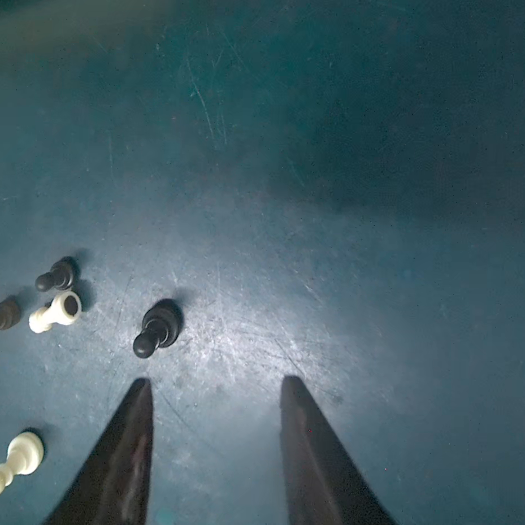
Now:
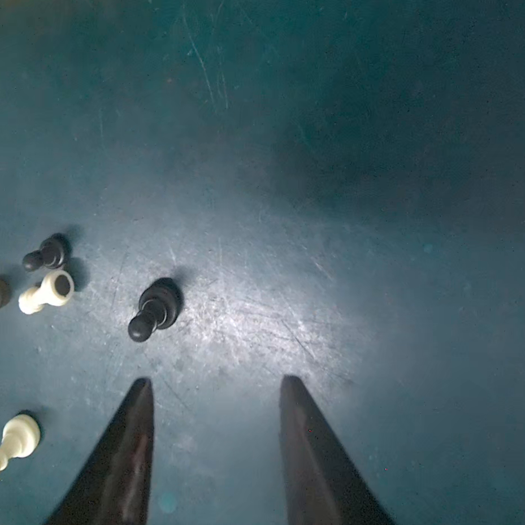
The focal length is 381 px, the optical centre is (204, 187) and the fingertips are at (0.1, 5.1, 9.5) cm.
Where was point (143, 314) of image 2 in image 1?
[146, 332]
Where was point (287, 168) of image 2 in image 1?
[280, 198]
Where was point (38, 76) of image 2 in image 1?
[54, 112]
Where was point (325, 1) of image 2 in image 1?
[312, 52]
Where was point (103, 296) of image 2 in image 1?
[109, 316]
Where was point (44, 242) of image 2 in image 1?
[54, 265]
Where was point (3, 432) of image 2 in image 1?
[8, 448]
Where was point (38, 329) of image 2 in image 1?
[45, 347]
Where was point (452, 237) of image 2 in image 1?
[429, 262]
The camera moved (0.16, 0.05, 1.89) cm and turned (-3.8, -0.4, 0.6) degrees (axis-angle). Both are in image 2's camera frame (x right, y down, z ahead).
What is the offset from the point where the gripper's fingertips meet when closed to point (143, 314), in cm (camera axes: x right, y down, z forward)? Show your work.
Same point in image 1: (146, 332)
Lens distortion: small, but non-square pixels can throw off triangulation
Depth ≈ 17.9 cm
Right of the camera ≈ -2.9 cm
Down from the camera ≈ 5.6 cm
From the fingertips = (right, down, depth) − fingertips = (-2.9, 5.6, 17.9) − (0.1, 5.1, 9.5) = (-3.0, 0.5, 8.4) cm
Would the fingertips close on that exact spot? no
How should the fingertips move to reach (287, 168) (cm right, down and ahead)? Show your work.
Same point in image 1: (280, 198)
Lens distortion: small
Corrected for the turn = (280, 198) rotated by (3.8, 0.4, -0.6) degrees = (283, 172)
Shift in x = 283 − 287 = -4 px, too small to triangulate
Depth ≈ 18.2 cm
Right of the camera = (x − centre x) × depth / focal length = (287 − 204) × 18.2 / 381 = 4.0 cm
Down from the camera = (y − centre y) × depth / focal length = (168 − 187) × 18.2 / 381 = -0.9 cm
From the fingertips = (right, down, depth) − fingertips = (4.0, -0.9, 18.2) − (0.1, 5.1, 9.5) = (3.9, -6.0, 8.7) cm
Would the fingertips close on that exact spot? no
